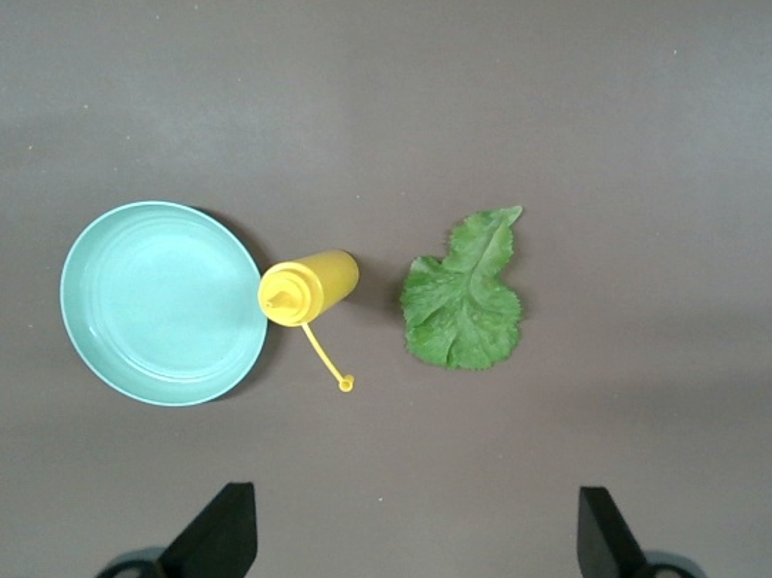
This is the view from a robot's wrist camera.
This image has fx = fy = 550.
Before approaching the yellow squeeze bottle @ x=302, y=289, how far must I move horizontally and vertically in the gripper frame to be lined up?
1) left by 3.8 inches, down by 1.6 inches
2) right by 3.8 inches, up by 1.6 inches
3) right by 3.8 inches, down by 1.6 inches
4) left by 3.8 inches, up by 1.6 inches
4
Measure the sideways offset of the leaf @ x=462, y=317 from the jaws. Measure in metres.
Right by 0.018 metres.
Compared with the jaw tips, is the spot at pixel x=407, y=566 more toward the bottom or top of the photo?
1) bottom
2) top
1
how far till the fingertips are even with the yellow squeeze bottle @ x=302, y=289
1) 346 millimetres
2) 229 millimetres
2
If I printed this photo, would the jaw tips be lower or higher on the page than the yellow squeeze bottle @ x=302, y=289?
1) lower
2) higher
1
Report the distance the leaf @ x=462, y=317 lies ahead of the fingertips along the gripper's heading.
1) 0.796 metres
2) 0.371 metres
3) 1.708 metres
2
